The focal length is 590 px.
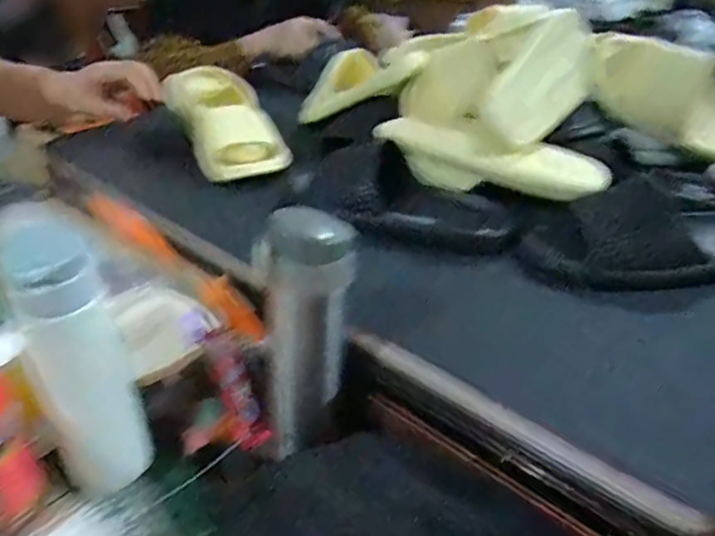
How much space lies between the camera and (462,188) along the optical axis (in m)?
0.67

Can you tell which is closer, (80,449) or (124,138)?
(80,449)

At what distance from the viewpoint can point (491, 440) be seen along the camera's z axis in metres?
0.44

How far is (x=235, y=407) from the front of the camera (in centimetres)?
55.8

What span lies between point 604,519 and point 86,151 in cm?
79.3

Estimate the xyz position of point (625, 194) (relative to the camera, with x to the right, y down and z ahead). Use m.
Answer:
(0.266, -0.073, 0.588)

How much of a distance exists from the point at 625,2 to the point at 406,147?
1.21 meters

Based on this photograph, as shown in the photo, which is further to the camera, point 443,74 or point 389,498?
point 443,74

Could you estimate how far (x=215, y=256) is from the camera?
63.3 centimetres

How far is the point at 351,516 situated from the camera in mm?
481

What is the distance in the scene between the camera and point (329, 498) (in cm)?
48.8

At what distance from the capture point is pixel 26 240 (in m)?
0.83

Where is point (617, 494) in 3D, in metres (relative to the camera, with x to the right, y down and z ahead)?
(0.169, 0.147, 0.385)

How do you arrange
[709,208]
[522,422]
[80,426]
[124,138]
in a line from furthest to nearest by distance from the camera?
[124,138]
[709,208]
[80,426]
[522,422]

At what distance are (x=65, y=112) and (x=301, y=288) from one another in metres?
0.54

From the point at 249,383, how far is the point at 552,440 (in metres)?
0.28

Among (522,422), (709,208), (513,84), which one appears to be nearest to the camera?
(522,422)

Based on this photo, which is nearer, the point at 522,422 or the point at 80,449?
the point at 522,422

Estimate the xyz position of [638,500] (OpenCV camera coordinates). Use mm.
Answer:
(179, 148, 378)

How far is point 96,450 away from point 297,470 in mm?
166

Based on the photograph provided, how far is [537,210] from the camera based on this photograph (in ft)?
2.04

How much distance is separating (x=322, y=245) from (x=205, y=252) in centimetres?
24.4

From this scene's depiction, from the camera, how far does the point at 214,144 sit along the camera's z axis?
84.5cm
